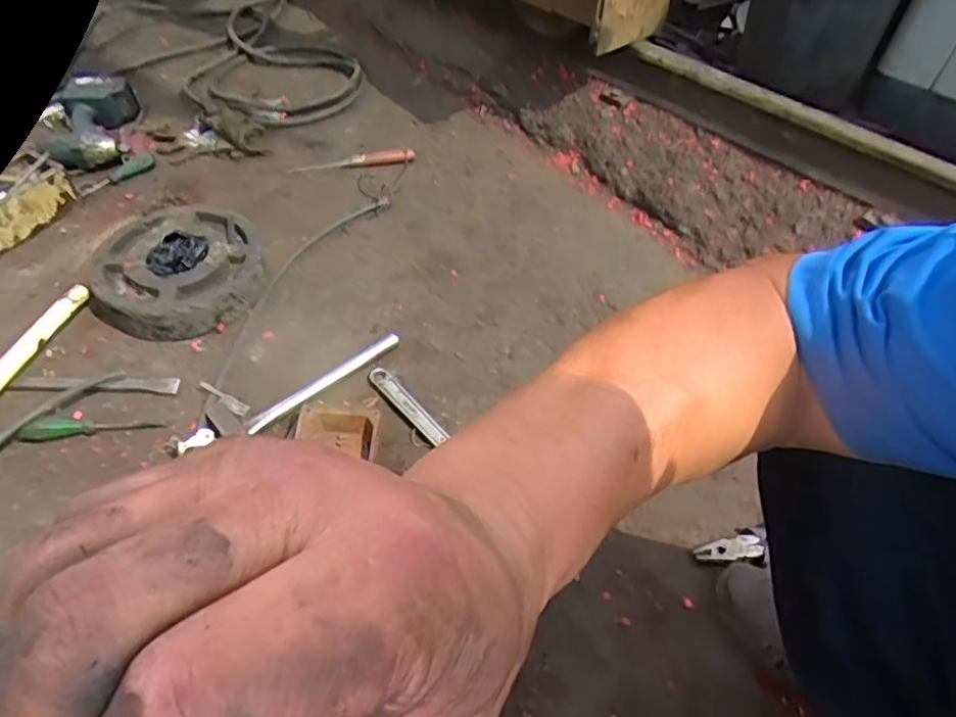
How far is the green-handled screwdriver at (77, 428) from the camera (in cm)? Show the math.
Edges: (18, 440), (164, 423)
Actual span across the view ~ 19.0 cm
Span in the image = sqrt((164 - 18)**2 + (440 - 423)**2) = 147 px
Focal length ~ 620 px
Depth = focal length * actual span / span in the image = 620 * 19.0 / 147 = 80.1 cm
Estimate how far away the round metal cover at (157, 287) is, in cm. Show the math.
Edges: (87, 273), (264, 273)
Actual span across the view ~ 28.0 cm
Span in the image = 264 - 87 = 177 px
Depth = focal length * actual span / span in the image = 620 * 28.0 / 177 = 98.1 cm
